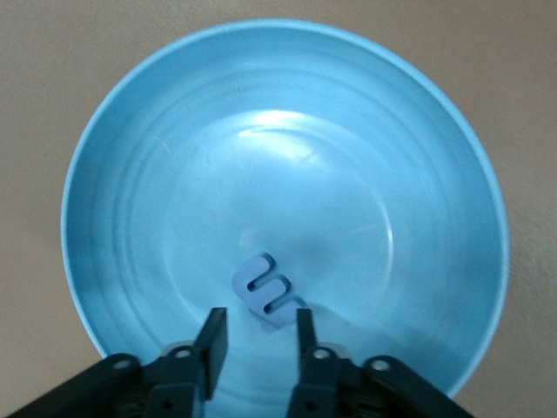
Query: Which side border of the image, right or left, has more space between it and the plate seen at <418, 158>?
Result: left
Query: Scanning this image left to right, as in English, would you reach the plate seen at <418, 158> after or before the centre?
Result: after
